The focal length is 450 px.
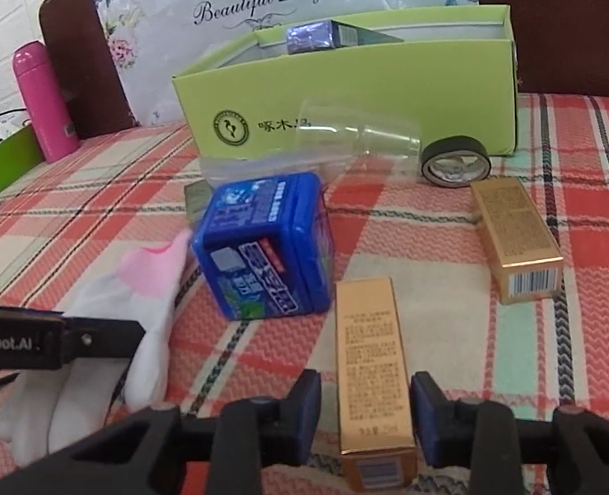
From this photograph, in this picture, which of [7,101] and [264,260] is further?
[7,101]

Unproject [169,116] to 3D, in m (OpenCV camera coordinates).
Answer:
(-0.194, -0.185, 0.603)

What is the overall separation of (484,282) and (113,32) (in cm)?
58.2

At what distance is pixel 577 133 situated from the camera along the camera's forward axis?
0.302 m

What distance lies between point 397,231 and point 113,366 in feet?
0.571

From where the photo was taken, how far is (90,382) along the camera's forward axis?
0.621 ft

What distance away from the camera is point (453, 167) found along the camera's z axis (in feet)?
0.916

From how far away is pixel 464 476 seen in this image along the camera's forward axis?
0.425 ft

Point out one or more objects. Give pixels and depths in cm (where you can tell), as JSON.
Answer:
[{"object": "pink bottle", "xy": [41, 102], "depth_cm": 59.1}, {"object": "tape roll", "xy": [454, 163], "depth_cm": 27.8}, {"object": "green box", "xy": [363, 78], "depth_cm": 30.1}, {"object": "clear cup", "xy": [357, 139]}, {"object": "gold box", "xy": [372, 364], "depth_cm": 13.2}, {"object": "blue container", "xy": [269, 248], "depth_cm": 20.0}]

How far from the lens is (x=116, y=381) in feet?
0.653

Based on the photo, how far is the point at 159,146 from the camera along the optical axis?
1.620 ft

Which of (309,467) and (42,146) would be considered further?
(42,146)

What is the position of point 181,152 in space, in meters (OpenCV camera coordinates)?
(-0.129, -0.099, 0.452)

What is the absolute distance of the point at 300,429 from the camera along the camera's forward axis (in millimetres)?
95

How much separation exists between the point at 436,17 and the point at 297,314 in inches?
13.04

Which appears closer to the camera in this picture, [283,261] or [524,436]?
[524,436]

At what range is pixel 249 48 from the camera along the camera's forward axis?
46.3cm

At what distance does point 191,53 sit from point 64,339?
0.467m
